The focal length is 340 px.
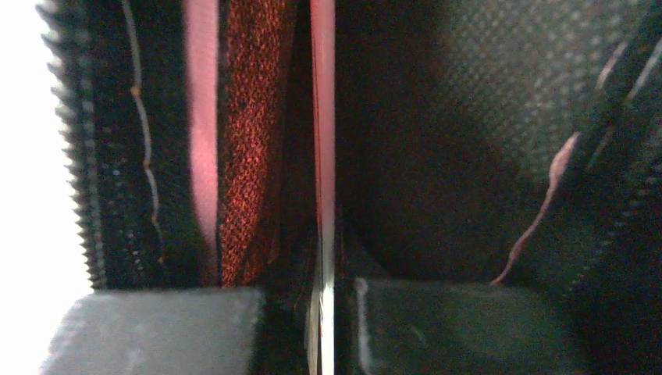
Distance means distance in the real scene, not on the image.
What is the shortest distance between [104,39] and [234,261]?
0.063 m

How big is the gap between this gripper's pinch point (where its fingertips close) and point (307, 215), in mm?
10

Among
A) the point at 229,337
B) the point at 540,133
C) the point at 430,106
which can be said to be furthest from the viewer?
the point at 430,106

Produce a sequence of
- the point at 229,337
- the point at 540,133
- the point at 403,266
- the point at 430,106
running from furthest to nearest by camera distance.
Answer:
1. the point at 403,266
2. the point at 430,106
3. the point at 540,133
4. the point at 229,337

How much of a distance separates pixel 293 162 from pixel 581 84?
9.5cm

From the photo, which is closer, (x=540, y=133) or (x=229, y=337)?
(x=229, y=337)

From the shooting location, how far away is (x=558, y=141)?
67mm

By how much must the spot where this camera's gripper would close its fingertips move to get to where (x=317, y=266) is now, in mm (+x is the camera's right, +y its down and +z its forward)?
(3, 4, -58)

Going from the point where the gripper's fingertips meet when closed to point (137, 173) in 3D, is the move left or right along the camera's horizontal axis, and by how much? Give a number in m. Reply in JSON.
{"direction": "left", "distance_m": 0.035}

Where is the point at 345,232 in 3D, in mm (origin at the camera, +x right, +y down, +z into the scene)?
(6, 17, 120)

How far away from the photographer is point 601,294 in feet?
0.214

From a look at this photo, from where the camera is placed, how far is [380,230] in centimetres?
12.2

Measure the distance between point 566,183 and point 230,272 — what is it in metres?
0.086

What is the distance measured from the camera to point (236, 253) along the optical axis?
0.098 m

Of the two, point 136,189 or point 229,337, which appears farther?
point 136,189

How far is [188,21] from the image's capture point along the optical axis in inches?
2.66

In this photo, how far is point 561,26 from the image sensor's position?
2.50 inches

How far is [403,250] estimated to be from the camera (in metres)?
0.114

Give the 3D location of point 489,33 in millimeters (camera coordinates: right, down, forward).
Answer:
(36, -34, 74)

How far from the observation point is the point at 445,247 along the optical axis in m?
0.099

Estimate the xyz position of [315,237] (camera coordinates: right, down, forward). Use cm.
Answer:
(-0.4, 1.8, 11.7)

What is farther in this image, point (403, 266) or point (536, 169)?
point (403, 266)

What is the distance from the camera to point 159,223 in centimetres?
7.9

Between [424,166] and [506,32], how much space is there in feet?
0.131
